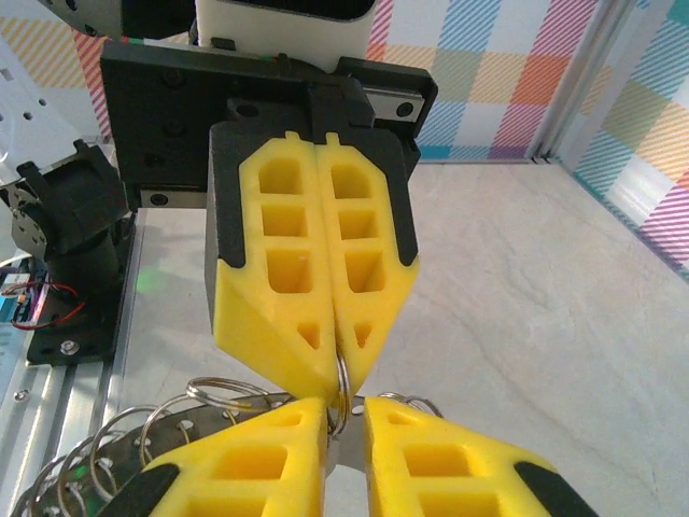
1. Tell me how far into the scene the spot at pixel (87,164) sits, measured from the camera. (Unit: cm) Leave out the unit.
35.0
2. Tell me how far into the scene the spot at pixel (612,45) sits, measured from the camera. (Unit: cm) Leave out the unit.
71.2
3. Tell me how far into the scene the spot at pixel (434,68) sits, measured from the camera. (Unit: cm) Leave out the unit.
69.8
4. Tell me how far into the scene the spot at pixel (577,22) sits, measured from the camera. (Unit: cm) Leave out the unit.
70.0
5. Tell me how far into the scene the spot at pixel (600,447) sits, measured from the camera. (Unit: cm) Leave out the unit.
38.2
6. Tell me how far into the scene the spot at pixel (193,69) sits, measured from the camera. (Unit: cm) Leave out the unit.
10.7
